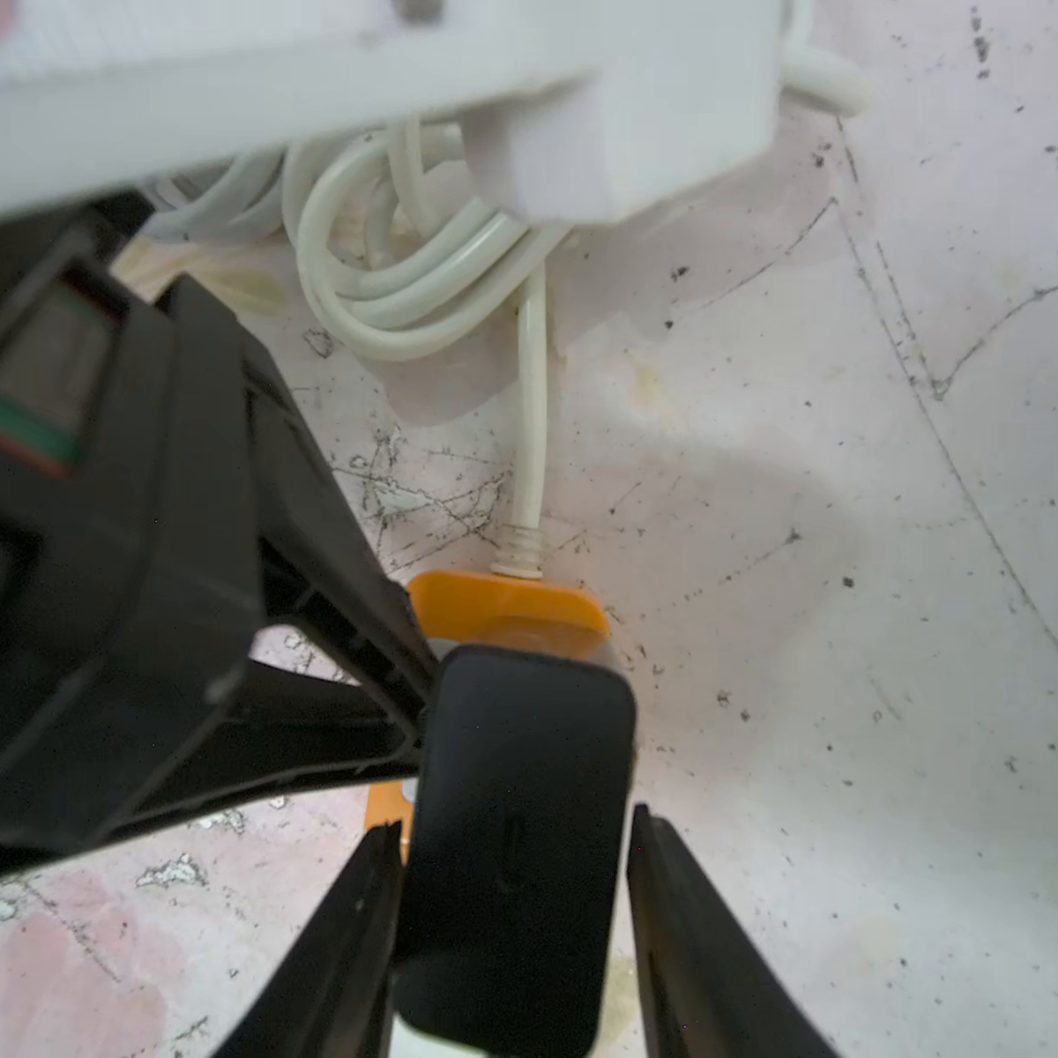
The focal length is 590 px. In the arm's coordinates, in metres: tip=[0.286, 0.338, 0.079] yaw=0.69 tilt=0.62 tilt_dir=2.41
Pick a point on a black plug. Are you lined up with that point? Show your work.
Black plug: at (515, 843)
Going straight down, the gripper lands at: (513, 857)
Gap right in the picture ~ 0.002 m
Gap up in the picture ~ 0.007 m
Picture right, in the arm's axes = (cos(yaw), sin(yaw)) = (cos(0.69), sin(0.69)) = (0.771, 0.637)
Picture up, in the arm's axes = (-sin(yaw), cos(yaw)) = (-0.637, 0.771)
Move = gap right * picture right + gap up * picture up = 0.002 * (0.771, 0.637) + 0.007 * (-0.637, 0.771) = (-0.003, 0.007) m
Target = tip + move = (0.286, 0.338) + (-0.003, 0.007) = (0.283, 0.345) m
Length of the move = sqrt((-0.003)**2 + 0.007**2) = 0.008 m
Lined up (within 0.02 m)? 0.008 < 0.02, so yes
